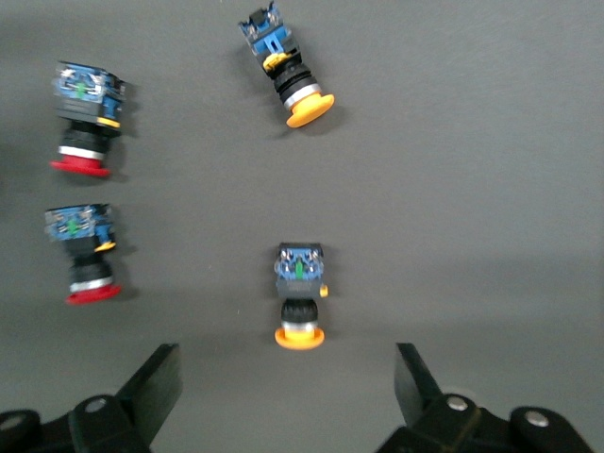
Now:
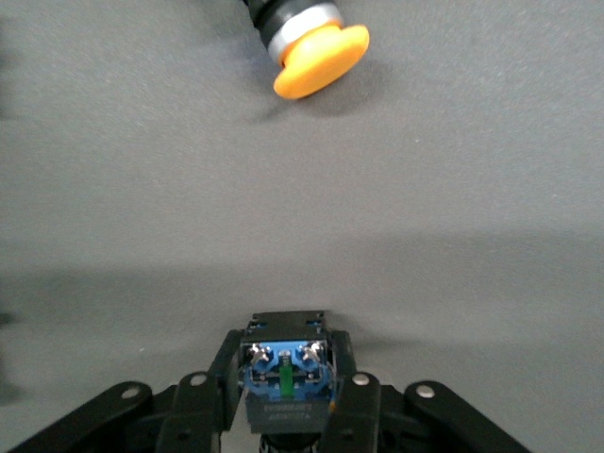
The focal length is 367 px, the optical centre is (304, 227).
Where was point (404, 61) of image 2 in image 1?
[355, 106]
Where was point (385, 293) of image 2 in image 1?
[347, 232]
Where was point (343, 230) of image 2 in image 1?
[323, 197]
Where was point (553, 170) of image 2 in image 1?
[437, 164]
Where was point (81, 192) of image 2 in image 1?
[179, 176]
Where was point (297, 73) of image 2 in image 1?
[298, 116]
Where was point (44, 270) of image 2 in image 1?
[156, 221]
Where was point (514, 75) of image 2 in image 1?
[414, 113]
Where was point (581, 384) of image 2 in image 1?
[458, 285]
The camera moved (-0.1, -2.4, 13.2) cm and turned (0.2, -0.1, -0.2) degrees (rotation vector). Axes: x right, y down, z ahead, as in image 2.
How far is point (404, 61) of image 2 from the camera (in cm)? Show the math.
Match in image 1: (355, 106)
Lens distortion: small
Corrected for the turn = (355, 106) rotated by (-0.2, 0.1, 0.2) degrees = (356, 108)
Parallax in x = 356 - 404 = -48 px
Pixels from centre = 356 - 304 = 52 px
Depth = (focal length * move right - pixels from centre * move ahead) / parallax = (367 * (-0.1) - 52 * 13.2) / (-48) = (-36.7 - 686.4) / (-48) = -723.1 / (-48) = 15.1 cm
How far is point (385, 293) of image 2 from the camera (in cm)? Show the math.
Match in image 1: (347, 232)
Lens distortion: small
Corrected for the turn = (347, 232) rotated by (-0.2, 0.1, 0.2) degrees = (348, 233)
Parallax in y = 233 - 293 = -60 px
Pixels from centre = 233 - 227 = 6 px
Depth = (focal length * move down - pixels from centre * move ahead) / parallax = (367 * (-2.4) - 6 * 13.2) / (-60) = (-880.8 - 79.2) / (-60) = -960 / (-60) = 16.0 cm
